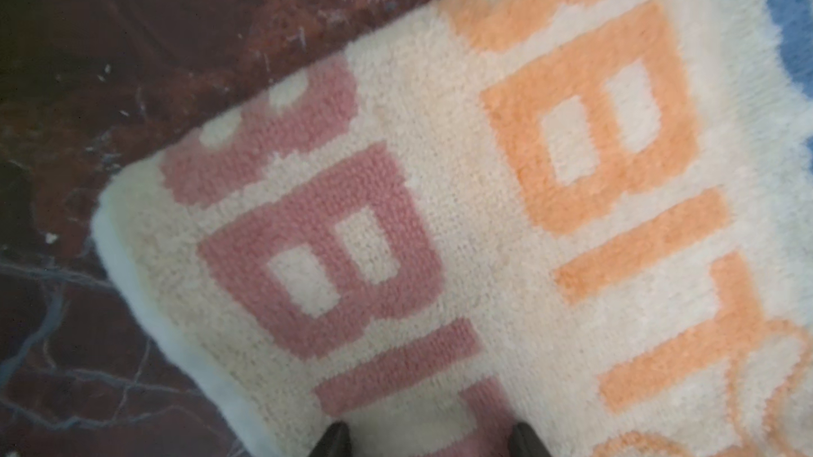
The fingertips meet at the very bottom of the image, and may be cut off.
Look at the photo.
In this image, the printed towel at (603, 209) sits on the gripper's right.
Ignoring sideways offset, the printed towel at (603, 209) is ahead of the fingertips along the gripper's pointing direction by 1.5 cm.
